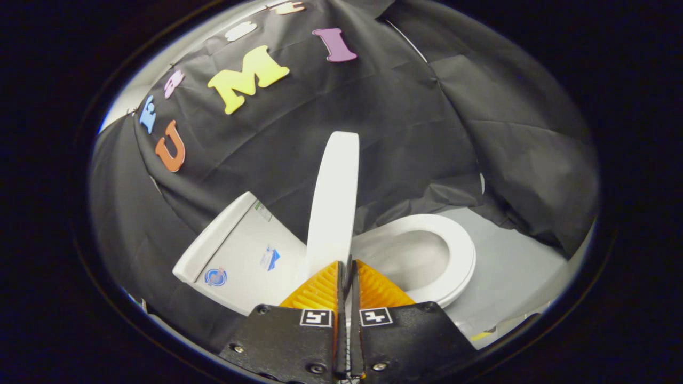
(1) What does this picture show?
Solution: A gripper with orange fingers is at the raised lid or seat of a white toilet, with black fabric and colourful letters behind it.
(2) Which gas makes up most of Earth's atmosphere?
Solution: Nitrogen.
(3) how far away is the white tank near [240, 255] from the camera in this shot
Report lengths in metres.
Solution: 0.313
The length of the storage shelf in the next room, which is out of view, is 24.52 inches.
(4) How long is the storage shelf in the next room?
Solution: The storage shelf is 24.52 inches long.
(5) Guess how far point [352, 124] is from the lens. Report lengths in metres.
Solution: 0.795
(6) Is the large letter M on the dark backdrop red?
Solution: No, it's yellow.
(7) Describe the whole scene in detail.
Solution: A fisheye view shows a white toilet with a tank and an open bowl in front of black fabric, with colourful letters such as a yellow M and a purple I attached to the fabric. At the bottom, a black gripper with orange ribbed fingers and square black-and-white markers is at the white seat or lid, which stands up between the tank and the bowl.
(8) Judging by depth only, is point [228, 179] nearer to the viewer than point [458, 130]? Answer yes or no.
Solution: no
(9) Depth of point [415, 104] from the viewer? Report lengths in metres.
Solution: 0.700
